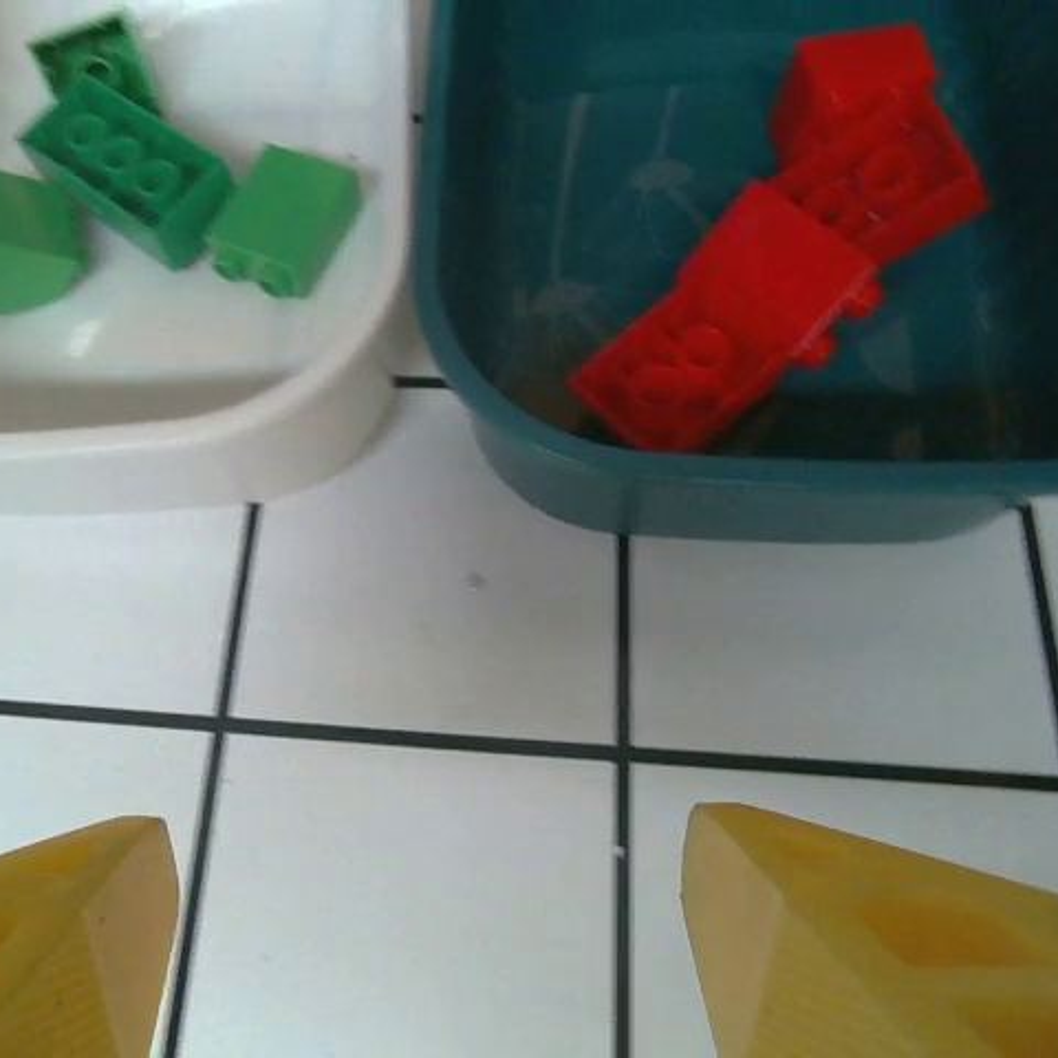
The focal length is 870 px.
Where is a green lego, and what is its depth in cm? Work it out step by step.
Pixel: (276, 236)
Edge pixels: (249, 279), (320, 160)
Size in the image = √((320 − 249)² + (279 − 160)²) = 139 px
Physical size ≈ 4.1 cm
Depth = focal length × physical size / size in the image = 870 × 4.1 / 139 = 25.7 cm
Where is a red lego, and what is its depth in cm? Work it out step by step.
Pixel: (898, 181)
Edge pixels: (845, 131), (919, 245)
Size in the image = √((919 − 845)² + (245 − 131)²) = 136 px
Physical size ≈ 3.6 cm
Depth = focal length × physical size / size in the image = 870 × 3.6 / 136 = 23.0 cm
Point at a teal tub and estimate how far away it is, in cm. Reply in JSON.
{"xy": [598, 126], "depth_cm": 27.0}
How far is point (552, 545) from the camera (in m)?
0.227
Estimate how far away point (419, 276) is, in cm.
18.1
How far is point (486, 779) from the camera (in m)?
0.209
